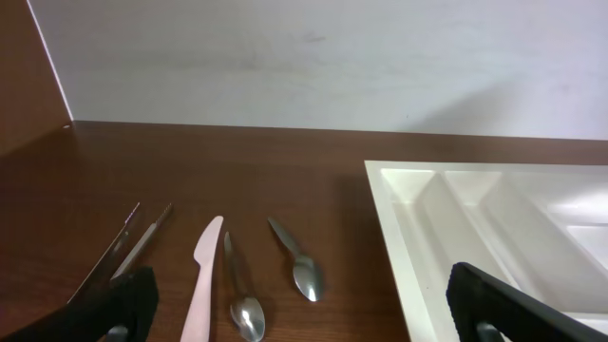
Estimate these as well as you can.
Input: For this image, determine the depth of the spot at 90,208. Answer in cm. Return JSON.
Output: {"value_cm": 39.4}
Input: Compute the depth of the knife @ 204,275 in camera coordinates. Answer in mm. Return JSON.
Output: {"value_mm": 302}
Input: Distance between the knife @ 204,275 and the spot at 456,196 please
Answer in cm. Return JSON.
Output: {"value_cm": 28.5}
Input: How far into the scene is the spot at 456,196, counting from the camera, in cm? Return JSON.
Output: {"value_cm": 35.0}
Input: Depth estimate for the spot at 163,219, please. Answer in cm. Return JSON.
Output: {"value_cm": 37.5}
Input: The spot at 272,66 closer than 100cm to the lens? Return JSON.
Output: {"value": true}
